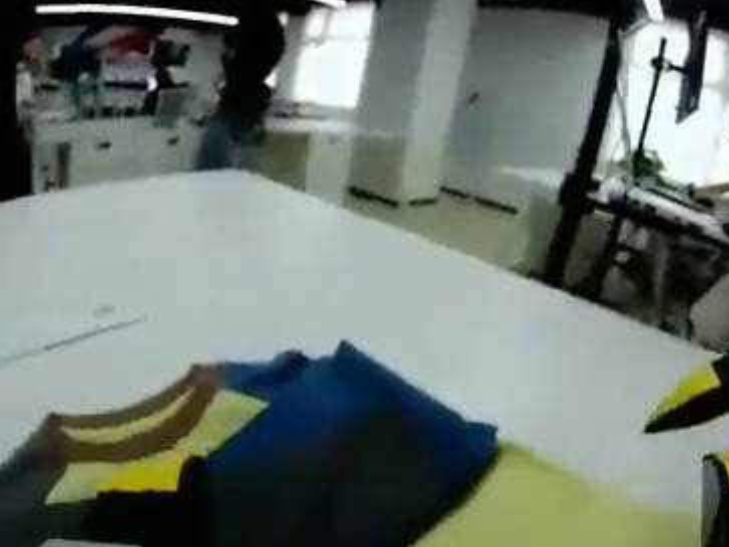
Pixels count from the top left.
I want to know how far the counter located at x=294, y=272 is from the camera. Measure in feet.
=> 1.6
